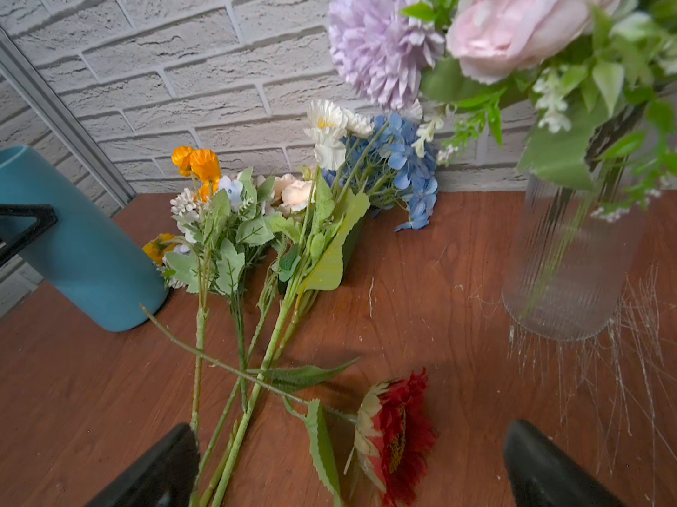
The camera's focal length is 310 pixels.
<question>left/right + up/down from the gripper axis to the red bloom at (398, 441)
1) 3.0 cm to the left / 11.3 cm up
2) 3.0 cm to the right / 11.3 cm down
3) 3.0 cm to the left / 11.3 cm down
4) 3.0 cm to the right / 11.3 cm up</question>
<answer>2)</answer>
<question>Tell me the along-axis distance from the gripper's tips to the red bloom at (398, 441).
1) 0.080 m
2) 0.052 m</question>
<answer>1)</answer>
